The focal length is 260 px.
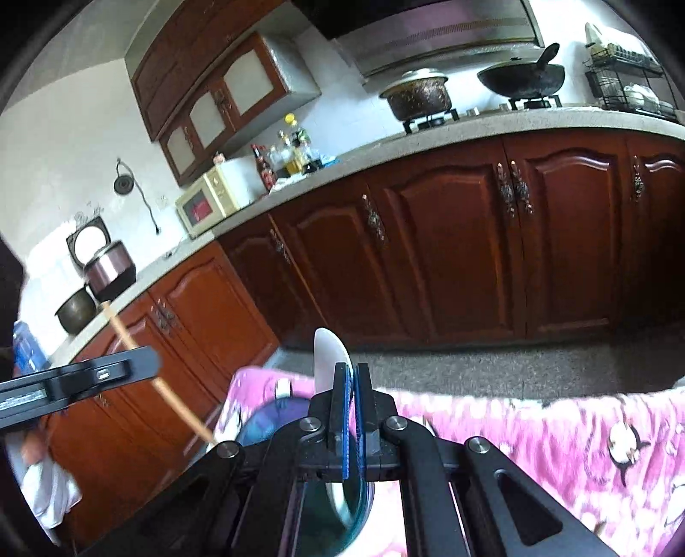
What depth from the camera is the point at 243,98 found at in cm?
89.6

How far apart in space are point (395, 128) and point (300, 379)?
1.181 metres

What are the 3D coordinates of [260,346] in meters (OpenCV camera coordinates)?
(-0.447, 0.222, 1.330)

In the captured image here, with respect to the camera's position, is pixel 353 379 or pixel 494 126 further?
pixel 494 126

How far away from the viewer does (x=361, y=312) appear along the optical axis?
1.036 metres

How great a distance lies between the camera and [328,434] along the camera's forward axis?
78 millimetres

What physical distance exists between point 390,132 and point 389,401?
4.196 ft

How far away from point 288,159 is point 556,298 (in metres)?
1.197

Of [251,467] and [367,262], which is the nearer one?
[251,467]

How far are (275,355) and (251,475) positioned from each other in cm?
141.4

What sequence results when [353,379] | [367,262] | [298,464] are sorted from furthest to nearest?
[367,262], [353,379], [298,464]

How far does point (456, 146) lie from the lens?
0.537m

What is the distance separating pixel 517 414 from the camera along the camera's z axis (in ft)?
0.566

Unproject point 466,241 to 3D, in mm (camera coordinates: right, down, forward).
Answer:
(347, -182, 684)

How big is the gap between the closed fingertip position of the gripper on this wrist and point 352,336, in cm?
102.6

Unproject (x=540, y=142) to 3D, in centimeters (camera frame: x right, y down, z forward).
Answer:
(48.0, -39.6, 42.0)

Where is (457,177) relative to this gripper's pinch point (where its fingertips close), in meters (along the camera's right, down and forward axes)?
(0.293, -0.367, 0.458)

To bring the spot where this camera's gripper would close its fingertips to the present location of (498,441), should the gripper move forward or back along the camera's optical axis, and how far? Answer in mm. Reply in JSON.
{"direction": "forward", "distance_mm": 40}

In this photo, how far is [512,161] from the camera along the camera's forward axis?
49.1cm

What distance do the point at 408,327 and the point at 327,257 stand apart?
39.7cm

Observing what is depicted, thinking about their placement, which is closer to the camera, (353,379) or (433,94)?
(353,379)

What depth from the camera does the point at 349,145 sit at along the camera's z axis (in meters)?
1.154

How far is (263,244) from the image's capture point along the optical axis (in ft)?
3.366

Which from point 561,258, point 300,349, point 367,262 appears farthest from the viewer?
point 300,349

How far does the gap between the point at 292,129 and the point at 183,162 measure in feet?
3.041

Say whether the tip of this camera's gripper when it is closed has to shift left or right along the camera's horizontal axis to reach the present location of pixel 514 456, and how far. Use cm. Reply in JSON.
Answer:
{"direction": "right", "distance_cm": 13.7}

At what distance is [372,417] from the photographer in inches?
3.30
